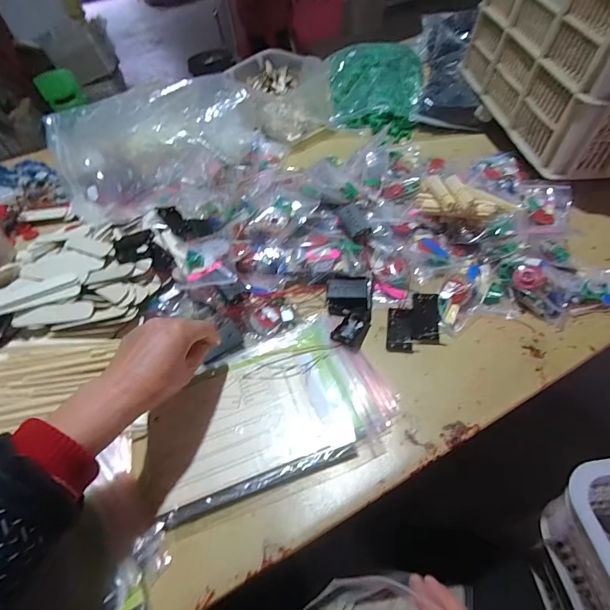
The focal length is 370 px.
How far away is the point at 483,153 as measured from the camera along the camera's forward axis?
0.728 meters

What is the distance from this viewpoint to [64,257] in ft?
1.915

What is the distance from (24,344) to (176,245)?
23.9cm

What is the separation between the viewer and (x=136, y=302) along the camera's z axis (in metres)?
0.512

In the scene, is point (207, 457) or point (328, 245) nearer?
point (207, 457)

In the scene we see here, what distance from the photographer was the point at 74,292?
20.61 inches

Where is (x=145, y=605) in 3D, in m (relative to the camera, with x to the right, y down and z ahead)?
(-0.135, 0.254, 0.314)

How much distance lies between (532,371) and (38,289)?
2.123 ft

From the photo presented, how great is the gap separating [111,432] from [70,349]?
232mm

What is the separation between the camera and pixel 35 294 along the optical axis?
1.690 ft

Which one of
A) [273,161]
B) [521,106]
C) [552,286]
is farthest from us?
[273,161]

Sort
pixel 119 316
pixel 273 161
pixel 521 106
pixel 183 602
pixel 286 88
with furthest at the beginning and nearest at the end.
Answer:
pixel 286 88, pixel 273 161, pixel 521 106, pixel 119 316, pixel 183 602

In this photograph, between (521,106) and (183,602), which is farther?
(521,106)

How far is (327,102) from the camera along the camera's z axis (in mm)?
885

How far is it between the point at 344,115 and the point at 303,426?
2.373ft

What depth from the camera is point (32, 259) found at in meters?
0.602

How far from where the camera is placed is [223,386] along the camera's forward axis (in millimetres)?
433

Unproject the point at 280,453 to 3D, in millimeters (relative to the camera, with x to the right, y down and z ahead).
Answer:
(-24, 150, 374)

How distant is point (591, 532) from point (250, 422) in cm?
37.8

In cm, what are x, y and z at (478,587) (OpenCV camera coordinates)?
(23.6, 38.4, 50.4)

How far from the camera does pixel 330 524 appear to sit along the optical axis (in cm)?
34.7

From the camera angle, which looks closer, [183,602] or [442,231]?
[183,602]

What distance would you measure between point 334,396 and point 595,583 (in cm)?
35.1
